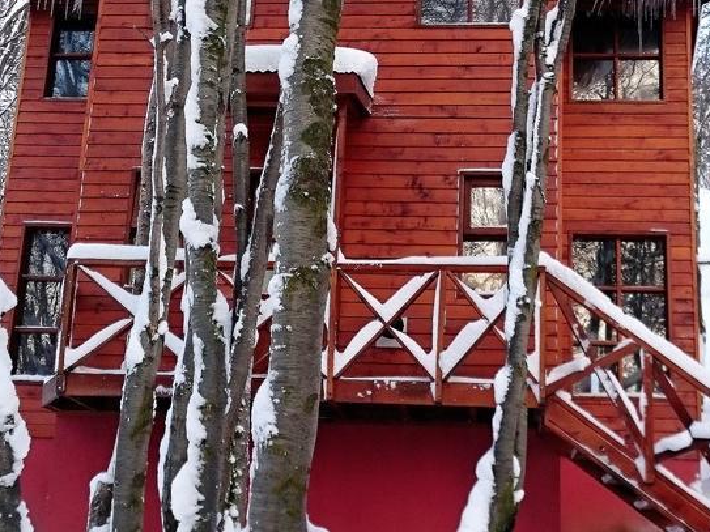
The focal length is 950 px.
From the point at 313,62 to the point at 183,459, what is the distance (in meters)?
3.19

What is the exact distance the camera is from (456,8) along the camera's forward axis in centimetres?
1074

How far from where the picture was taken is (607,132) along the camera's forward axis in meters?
11.1

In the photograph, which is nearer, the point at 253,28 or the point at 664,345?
the point at 664,345

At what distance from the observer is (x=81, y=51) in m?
12.6

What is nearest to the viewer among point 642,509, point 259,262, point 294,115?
point 294,115

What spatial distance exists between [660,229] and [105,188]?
20.8 feet

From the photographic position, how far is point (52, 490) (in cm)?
986

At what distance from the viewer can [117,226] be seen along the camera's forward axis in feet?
34.7

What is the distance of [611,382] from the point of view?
26.6ft

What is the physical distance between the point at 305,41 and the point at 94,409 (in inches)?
282

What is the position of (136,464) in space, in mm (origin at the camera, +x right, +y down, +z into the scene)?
(-1319, 1204, 5822)

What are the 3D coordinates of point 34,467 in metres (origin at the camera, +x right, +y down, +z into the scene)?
(-3.35, 2.11, 10.12)

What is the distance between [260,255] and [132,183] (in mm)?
5718

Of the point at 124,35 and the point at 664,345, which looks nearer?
the point at 664,345

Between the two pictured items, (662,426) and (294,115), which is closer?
(294,115)

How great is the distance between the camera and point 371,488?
29.6 feet

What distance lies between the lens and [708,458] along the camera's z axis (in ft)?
27.6

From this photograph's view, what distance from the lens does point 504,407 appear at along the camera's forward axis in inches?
269

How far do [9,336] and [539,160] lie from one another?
23.7 feet

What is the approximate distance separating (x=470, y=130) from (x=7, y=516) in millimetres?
7467

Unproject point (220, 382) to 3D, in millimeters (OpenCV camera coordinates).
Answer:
(-658, 571, 4693)

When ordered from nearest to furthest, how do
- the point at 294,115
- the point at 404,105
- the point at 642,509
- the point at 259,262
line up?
the point at 294,115 < the point at 259,262 < the point at 642,509 < the point at 404,105
